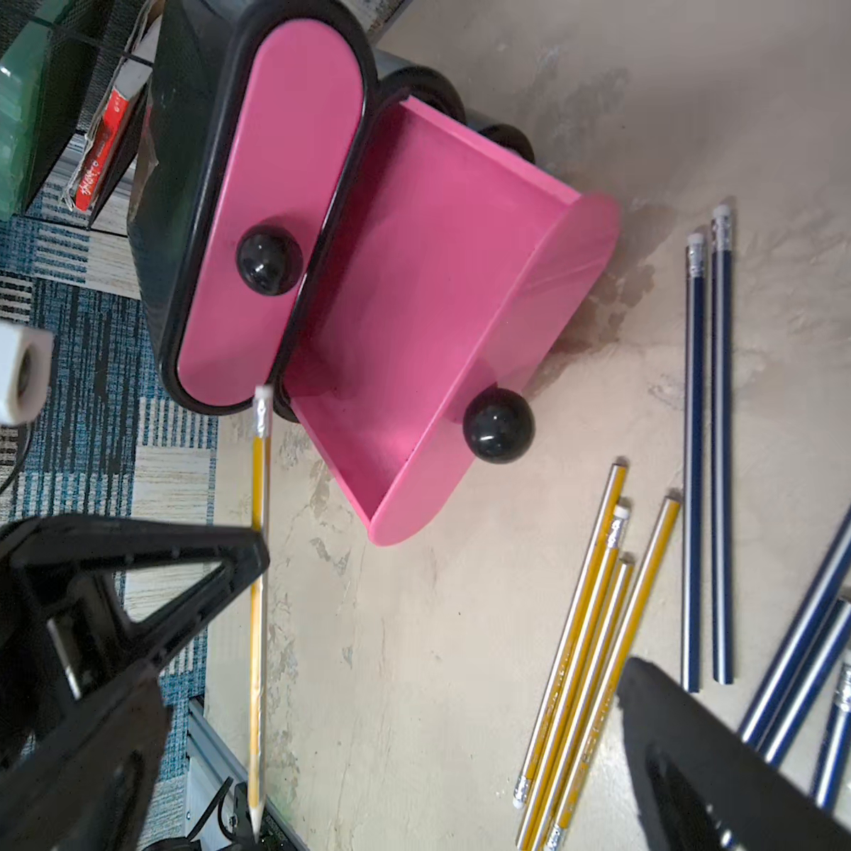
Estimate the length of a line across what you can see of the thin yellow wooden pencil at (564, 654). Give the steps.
True span ≈ 19.4 cm
Edges: (518, 808), (622, 462)
Apparent span = √((622 - 518)² + (808 - 462)²) = 361 px
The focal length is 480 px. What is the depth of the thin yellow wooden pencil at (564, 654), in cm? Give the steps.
Depth = focal length × true span / apparent span = 480 × 19.4 / 361 = 25.8 cm
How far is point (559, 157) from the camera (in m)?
0.287
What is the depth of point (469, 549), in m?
0.320
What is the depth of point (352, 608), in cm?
42.4
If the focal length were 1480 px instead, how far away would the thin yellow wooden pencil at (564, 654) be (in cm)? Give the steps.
Depth = focal length × true span / apparent span = 1480 × 19.4 / 361 = 79.5 cm
